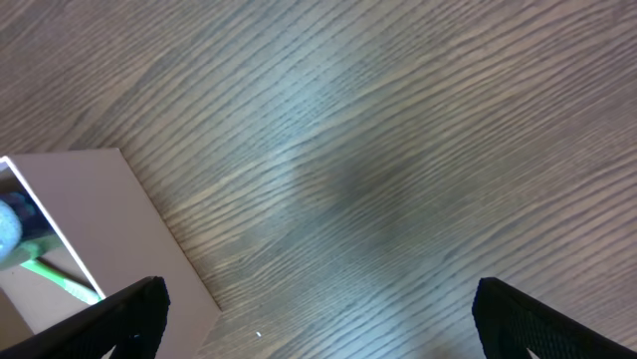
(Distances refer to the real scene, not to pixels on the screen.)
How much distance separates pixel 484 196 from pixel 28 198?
35.7cm

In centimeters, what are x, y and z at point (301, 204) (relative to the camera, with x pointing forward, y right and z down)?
(29.6, -1.3, 2.5)

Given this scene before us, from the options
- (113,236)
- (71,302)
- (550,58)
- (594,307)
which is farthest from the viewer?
(71,302)

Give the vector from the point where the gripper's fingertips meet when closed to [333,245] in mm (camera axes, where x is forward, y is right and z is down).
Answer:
(205, 17, 28)

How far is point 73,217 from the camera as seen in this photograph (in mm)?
214

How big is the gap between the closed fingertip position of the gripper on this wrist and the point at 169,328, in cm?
19.7

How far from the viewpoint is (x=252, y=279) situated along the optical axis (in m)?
0.31

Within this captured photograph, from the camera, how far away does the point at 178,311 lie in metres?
0.26

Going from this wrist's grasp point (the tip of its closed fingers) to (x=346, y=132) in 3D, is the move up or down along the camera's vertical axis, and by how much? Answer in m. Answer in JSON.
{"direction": "up", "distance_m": 0.075}

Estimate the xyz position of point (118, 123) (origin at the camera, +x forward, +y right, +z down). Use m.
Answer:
(0.294, -0.180, -0.050)

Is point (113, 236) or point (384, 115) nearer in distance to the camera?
point (113, 236)

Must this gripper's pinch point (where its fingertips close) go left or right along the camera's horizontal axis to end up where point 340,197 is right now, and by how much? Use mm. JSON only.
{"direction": "right", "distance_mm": 23}

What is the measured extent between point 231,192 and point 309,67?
0.434 feet

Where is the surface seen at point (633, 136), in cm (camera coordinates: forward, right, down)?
(27.4, 27.2, -3.6)

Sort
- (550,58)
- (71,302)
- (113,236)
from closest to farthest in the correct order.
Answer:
(113,236), (550,58), (71,302)

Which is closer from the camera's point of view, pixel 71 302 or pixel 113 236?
pixel 113 236

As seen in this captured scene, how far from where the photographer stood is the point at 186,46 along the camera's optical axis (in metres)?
0.28

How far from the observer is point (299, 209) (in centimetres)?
29.7

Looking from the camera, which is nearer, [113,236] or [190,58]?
[113,236]

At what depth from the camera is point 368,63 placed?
276 millimetres

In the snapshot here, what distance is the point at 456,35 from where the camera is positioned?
26.9 cm

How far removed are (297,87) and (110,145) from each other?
181 mm

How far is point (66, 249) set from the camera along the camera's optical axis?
0.31m

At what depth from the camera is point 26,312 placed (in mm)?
323

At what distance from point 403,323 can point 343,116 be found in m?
0.20

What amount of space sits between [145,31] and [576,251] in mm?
433

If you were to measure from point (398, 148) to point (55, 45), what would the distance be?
0.32 metres
